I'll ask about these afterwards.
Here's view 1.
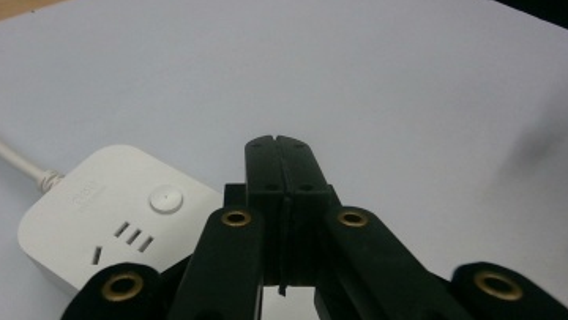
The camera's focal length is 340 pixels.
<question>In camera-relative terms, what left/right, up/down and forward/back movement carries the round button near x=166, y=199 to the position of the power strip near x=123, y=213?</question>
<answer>left by 17 mm; down by 6 mm; back by 5 mm</answer>
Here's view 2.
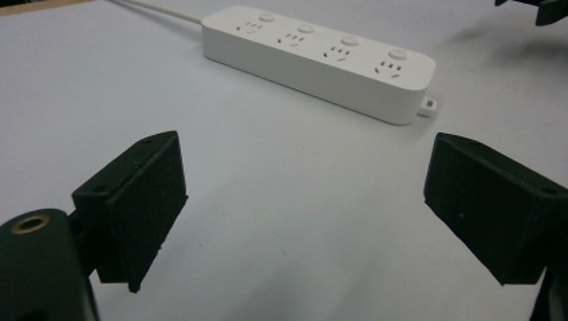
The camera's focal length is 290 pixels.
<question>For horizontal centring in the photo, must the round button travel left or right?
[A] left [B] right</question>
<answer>[A]</answer>
